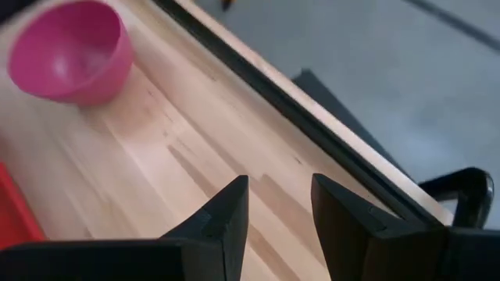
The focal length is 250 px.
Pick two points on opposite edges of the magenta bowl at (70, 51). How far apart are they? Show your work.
Actual span ≈ 15.6 cm
Opposite edges: (14, 42), (133, 58)
Apparent span = √((133 − 14)² + (58 − 42)²) = 120 px
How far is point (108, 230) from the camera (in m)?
0.305
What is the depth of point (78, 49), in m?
0.382
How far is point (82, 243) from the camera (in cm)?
3.5
